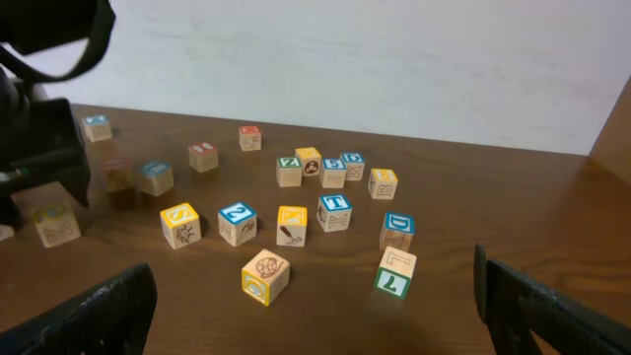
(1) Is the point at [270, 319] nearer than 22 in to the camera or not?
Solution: yes
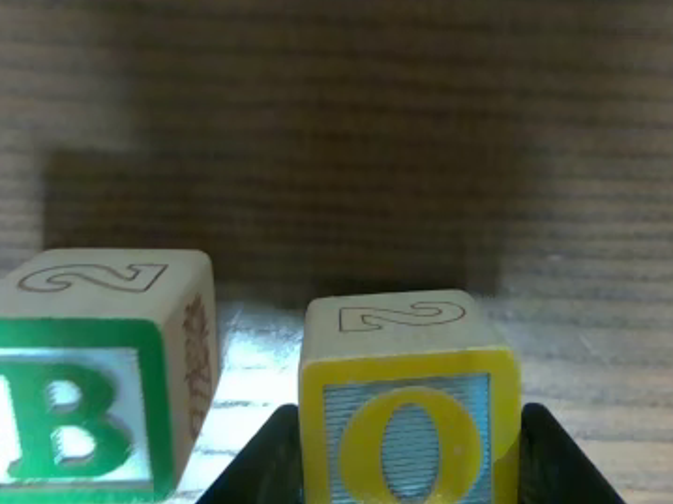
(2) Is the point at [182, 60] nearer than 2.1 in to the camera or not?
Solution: no
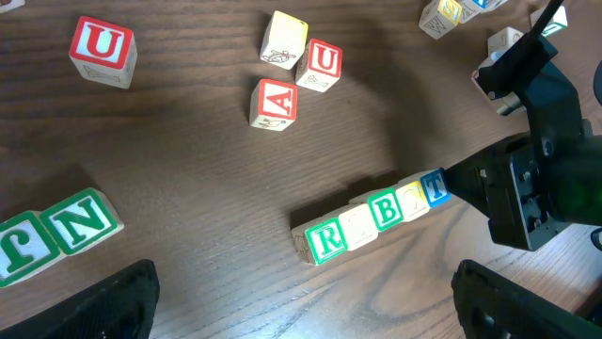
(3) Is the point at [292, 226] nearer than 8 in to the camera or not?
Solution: no
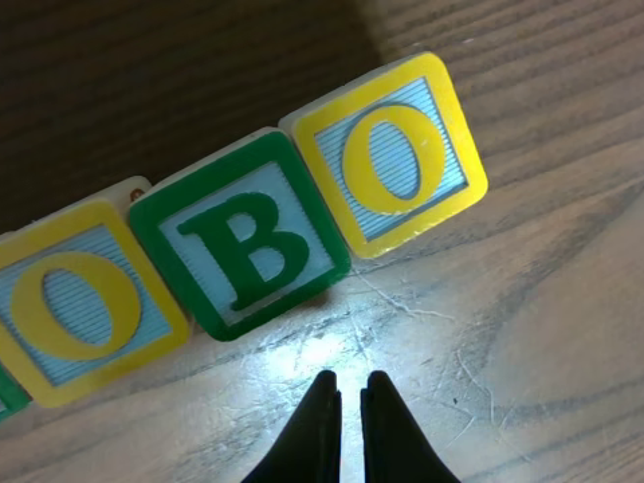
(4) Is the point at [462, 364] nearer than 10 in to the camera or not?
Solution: yes
